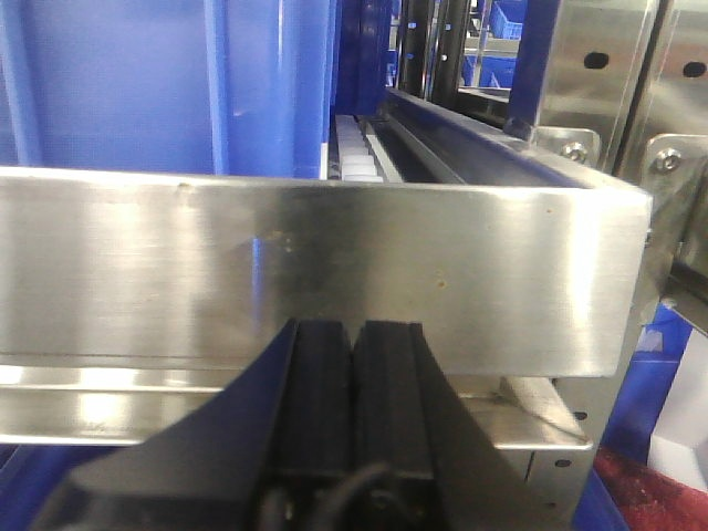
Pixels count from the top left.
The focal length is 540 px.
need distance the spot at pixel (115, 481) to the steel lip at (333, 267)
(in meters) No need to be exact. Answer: 0.13 m
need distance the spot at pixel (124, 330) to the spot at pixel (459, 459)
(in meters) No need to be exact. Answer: 0.15 m
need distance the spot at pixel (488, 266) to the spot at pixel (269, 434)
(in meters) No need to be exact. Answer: 0.13 m
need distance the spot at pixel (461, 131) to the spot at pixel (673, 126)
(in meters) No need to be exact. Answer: 0.11 m
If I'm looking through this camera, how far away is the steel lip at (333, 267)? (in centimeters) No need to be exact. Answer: 19 cm
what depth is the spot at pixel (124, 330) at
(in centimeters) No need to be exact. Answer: 19 cm
